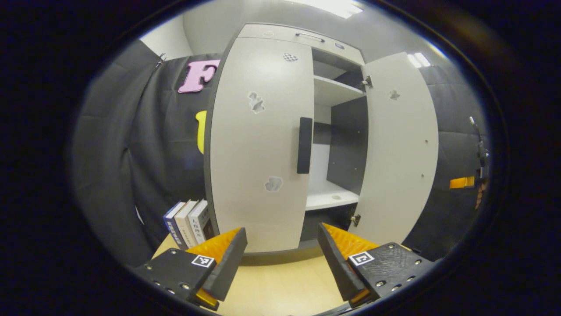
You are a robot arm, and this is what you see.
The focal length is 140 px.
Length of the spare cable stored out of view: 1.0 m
Q: Given the spot at (364, 139) and the spot at (266, 209), return the one closer to the camera. Use a full sentence.
A: Out of the spot at (364, 139) and the spot at (266, 209), closest to the camera is the spot at (266, 209).
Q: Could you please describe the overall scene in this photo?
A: A two-jawed black and orange gripper reaches over a pale wooden surface towards a light-coloured cabinet. Some books stand to the left of the cabinet, and dark fabric hangs behind it with a pink letter on it.
Q: Which is further into the scene, the spot at (237, 197) or the shelves located at (331, 199)? Use a full sentence.
A: Between the spot at (237, 197) and the shelves located at (331, 199), the one lying at greater depth is the shelves located at (331, 199).
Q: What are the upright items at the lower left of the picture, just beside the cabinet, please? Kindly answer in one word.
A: Books
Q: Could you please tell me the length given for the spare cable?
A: The spare cable's length is given as 1.0 m.
Q: Could you work out the distance between the spot at (241, 100) and the shelves located at (331, 199)? Use inches. Use a full sentence.
A: Measured in 3D, the distance from the spot at (241, 100) to the shelves located at (331, 199) is 17.9in.
Q: Can you tell how far the spot at (241, 100) is from the camera? Use inches. Use a full sentence.
A: From the viewpoint of this photo, the spot at (241, 100) is 12.0in away.
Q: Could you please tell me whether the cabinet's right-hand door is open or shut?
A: The cabinet's right-hand door is open.
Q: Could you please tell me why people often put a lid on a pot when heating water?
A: A lid keeps heat and steam in, so the water heats up faster.
